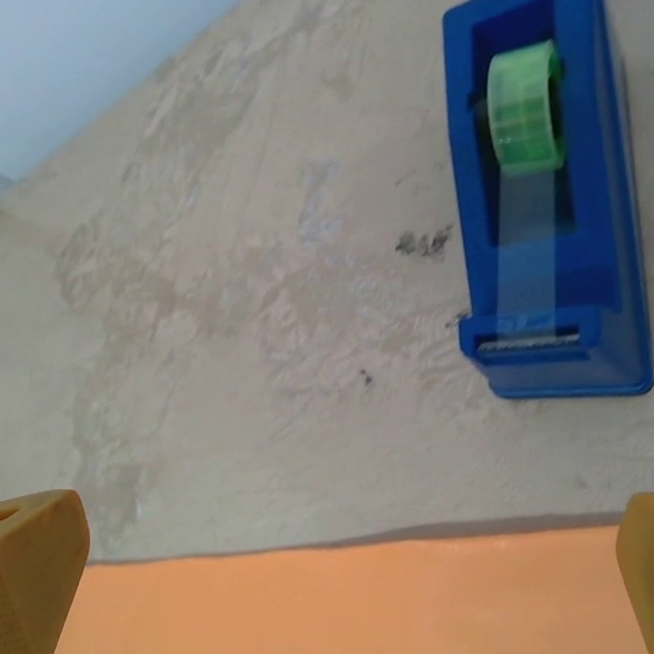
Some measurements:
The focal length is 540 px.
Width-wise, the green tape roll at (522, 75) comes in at two centimetres.
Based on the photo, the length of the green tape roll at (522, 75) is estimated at four centimetres.
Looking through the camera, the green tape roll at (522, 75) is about seventeen centimetres away.
